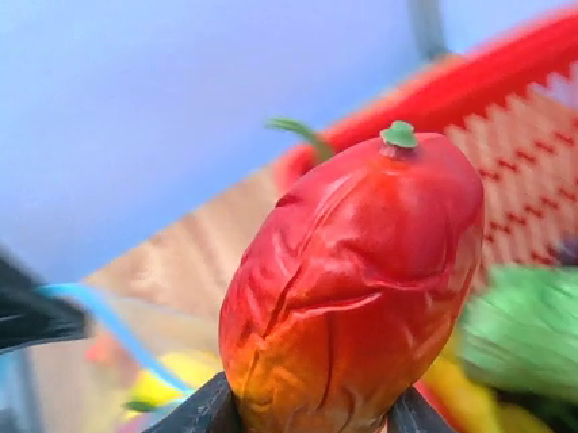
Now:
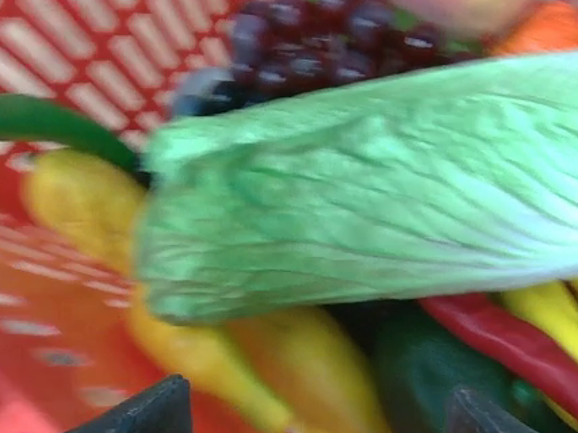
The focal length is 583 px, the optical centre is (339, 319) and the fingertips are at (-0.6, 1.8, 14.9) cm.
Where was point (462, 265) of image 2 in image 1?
out of view
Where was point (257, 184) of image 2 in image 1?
[553, 295]
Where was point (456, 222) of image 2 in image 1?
out of view
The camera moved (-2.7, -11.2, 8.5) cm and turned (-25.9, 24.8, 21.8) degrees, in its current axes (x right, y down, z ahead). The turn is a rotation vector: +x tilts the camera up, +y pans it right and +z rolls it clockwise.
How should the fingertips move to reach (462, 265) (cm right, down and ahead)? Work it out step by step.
Same point in image 1: out of view, so can't triangulate
Depth ≈ 19.3 cm
Right of the camera = (x - centre x) * depth / focal length = (462 - 339) * 19.3 / 583 = 4.1 cm
Down from the camera = (y - centre y) * depth / focal length = (265 - 319) * 19.3 / 583 = -1.8 cm
Offset = (right, down, depth) - fingertips = (4.1, -1.8, 19.3) - (-0.6, 1.8, 14.9) = (4.7, -3.6, 4.4) cm
Between the fingers? no
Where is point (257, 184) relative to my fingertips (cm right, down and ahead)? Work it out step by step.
Same point in image 1: (553, 295)
Lens distortion: small
Without the rotation = (553, 295) rotated by (25.9, -24.8, -21.8) degrees = (224, -22)
Shift in y = -22 - 184 = -206 px
Pixels from centre = -22 - 319 = -341 px
Depth = (focal length * move down - pixels from centre * move ahead) / shift = (583 * (-11.2) - (-341) * 8.5) / (-206) = (-6529.6 - (-2898.5)) / (-206) = -3631.1 / (-206) = 17.6 cm
Right of the camera = (x - centre x) * depth / focal length = (257 - 339) * 17.6 / 583 = -2.5 cm
Down from the camera = (y - centre y) * depth / focal length = (184 - 319) * 17.6 / 583 = -4.1 cm
Offset = (right, down, depth) - fingertips = (-2.5, -4.1, 17.6) - (-0.6, 1.8, 14.9) = (-1.9, -5.9, 2.7) cm
Between the fingers? no
